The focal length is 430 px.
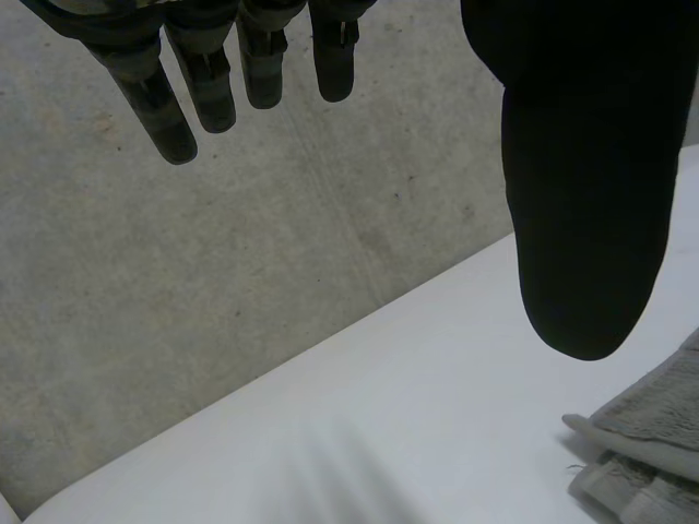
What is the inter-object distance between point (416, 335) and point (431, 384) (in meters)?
0.121

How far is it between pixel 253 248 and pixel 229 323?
0.116 meters

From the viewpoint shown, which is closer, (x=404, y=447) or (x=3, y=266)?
(x=404, y=447)

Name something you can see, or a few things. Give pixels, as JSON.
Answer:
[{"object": "towel", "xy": [644, 448]}]

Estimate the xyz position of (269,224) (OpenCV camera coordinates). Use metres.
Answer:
(-0.121, -0.061, 0.638)

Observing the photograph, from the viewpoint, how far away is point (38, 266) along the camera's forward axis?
1.792ft

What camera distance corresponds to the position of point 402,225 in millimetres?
708

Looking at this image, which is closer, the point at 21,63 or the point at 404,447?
the point at 404,447

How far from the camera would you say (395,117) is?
694mm

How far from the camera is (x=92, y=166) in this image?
55.8 centimetres

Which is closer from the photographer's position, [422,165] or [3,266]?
[3,266]

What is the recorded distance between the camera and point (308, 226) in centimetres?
65.7

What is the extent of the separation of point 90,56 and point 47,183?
17.4cm

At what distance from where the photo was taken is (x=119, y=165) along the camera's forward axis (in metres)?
0.569

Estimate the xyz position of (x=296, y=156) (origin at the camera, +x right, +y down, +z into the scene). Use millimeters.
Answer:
(-81, -164, 646)

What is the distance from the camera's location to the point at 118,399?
1.915 feet

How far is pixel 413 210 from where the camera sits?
71.2 cm

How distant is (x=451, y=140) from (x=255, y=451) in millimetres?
566
